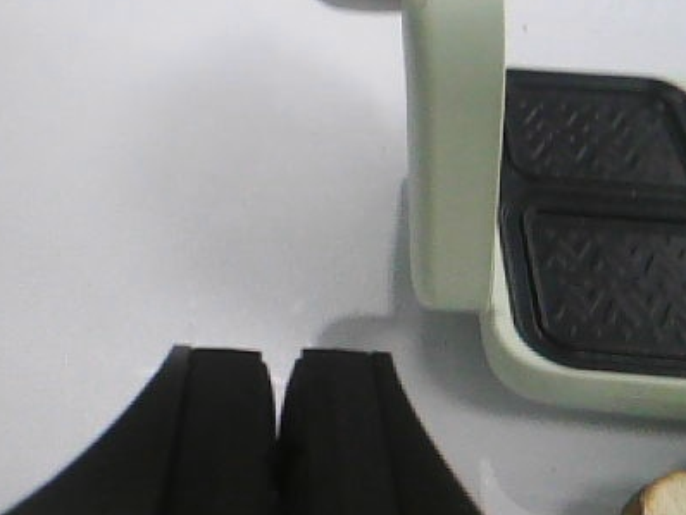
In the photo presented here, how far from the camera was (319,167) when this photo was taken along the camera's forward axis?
1.875ft

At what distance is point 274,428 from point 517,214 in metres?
0.387

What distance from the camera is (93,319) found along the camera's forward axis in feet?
1.530

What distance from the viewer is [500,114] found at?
0.288 metres

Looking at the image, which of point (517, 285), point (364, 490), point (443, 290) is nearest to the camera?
point (364, 490)

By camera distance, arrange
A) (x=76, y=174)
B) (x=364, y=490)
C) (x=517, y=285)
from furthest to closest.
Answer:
1. (x=76, y=174)
2. (x=517, y=285)
3. (x=364, y=490)

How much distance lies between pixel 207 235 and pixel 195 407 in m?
0.425

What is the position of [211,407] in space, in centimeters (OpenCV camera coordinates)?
(-1.6, 1.8, 10.1)

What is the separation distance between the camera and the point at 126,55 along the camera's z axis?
64.8 centimetres

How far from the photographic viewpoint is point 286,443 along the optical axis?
0.330ft

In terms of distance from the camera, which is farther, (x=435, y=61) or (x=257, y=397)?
(x=435, y=61)

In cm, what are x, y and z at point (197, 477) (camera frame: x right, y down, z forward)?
(-1.5, 2.3, 8.9)

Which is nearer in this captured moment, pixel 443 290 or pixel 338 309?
pixel 443 290

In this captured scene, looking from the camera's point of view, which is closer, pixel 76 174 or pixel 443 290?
pixel 443 290

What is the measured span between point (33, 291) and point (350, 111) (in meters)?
0.266

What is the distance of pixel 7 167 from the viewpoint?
1.789ft

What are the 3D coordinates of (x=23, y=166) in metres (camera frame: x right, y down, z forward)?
(-0.212, -0.061, 0.548)

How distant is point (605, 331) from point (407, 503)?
1.157 feet

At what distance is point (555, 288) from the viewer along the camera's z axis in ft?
1.429

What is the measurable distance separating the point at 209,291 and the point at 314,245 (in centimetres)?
7.4

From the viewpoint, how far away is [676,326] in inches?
16.81

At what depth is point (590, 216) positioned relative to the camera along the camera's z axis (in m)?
0.475

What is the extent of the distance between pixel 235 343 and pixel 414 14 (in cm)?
23.8
